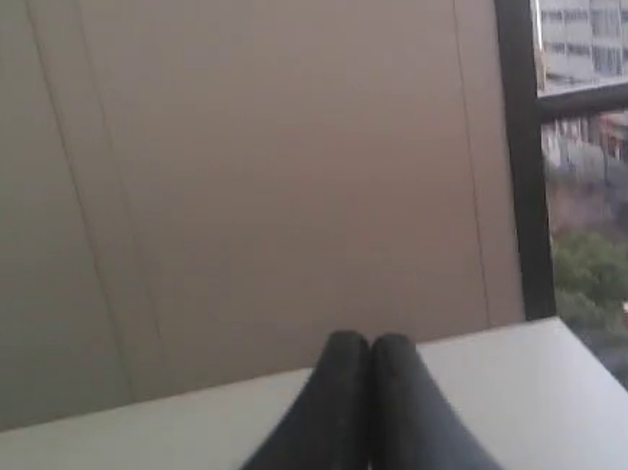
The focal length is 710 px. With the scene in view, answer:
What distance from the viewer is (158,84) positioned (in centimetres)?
81.2

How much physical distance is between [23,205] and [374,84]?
42.7cm

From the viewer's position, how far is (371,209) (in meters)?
0.89

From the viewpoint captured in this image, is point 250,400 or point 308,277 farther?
point 308,277

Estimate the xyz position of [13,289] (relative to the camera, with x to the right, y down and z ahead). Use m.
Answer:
(-0.351, 0.062, 0.877)

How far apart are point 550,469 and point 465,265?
0.42 m

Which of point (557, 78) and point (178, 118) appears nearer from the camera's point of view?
point (178, 118)

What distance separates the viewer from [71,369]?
915 millimetres

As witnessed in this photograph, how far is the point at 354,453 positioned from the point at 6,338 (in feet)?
2.95

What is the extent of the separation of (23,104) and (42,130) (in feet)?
0.11

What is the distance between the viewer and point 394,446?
8.3 centimetres

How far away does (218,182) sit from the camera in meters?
0.85

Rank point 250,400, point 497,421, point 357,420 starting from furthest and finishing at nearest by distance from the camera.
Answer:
point 250,400
point 497,421
point 357,420

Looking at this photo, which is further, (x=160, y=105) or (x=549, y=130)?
(x=549, y=130)

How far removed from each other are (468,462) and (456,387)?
0.62 meters

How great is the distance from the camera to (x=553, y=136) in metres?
1.06

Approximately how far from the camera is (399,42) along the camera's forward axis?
0.82m

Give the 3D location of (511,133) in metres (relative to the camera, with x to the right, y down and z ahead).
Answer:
(0.248, -0.128, 0.873)

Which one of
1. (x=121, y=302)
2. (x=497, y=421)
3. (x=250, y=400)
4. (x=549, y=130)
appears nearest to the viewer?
(x=497, y=421)

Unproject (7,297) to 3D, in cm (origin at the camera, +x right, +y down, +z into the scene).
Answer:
(-35.8, 7.2, 87.9)

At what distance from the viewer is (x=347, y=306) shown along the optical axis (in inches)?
36.55

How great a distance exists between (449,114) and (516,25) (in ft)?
0.44

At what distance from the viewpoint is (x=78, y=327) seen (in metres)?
0.90
